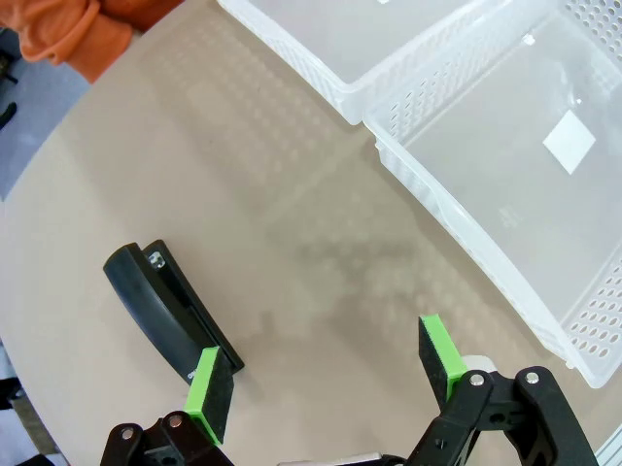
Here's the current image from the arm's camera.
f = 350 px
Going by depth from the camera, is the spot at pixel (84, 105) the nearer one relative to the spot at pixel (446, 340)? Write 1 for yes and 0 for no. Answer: 0
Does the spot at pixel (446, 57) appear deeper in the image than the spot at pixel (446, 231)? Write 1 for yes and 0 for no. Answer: 0
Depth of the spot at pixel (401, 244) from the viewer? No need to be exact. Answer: about 24 cm
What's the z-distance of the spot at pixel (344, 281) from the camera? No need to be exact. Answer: about 24 cm
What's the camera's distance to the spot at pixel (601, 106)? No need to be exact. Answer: about 22 cm
